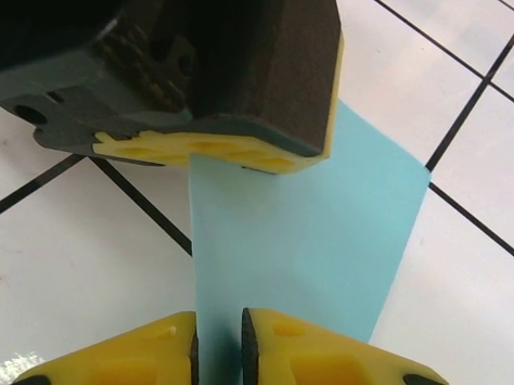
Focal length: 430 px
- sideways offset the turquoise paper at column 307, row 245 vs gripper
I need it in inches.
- 1.1 inches right.
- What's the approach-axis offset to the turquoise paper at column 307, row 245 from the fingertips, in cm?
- 5.2 centimetres.
